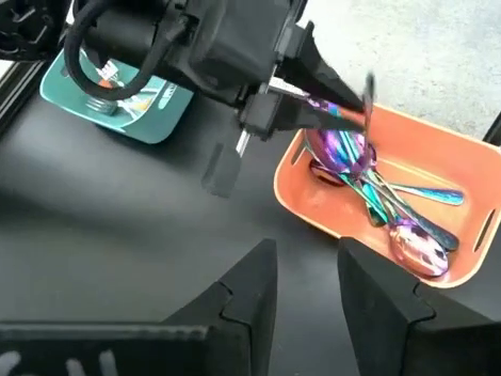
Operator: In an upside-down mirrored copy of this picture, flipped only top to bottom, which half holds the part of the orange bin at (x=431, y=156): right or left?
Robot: Right.
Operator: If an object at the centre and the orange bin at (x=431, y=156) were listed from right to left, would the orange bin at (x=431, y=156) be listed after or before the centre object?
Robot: Before.
